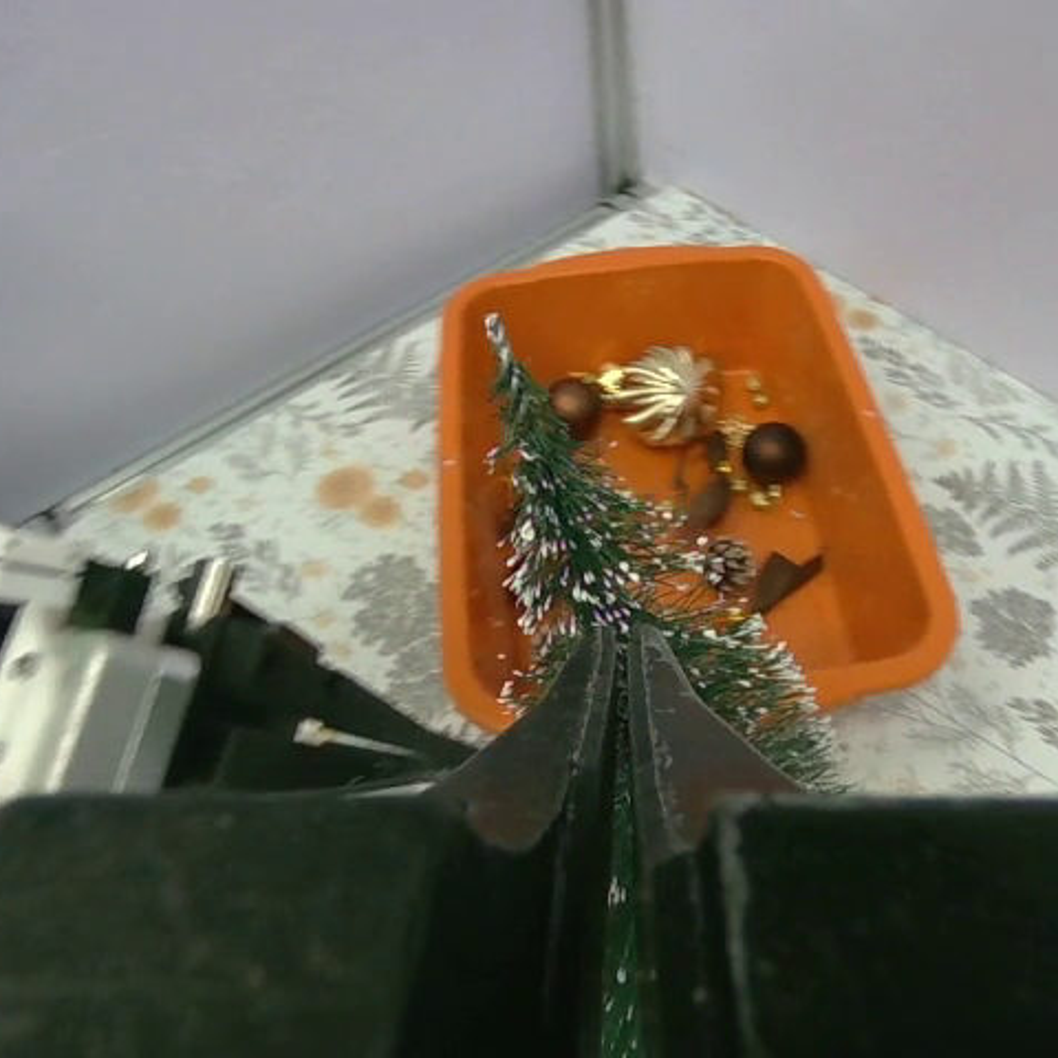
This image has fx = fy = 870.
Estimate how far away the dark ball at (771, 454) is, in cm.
63.1
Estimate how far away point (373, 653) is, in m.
0.587
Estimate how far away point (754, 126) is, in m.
0.779
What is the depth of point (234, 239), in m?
0.708
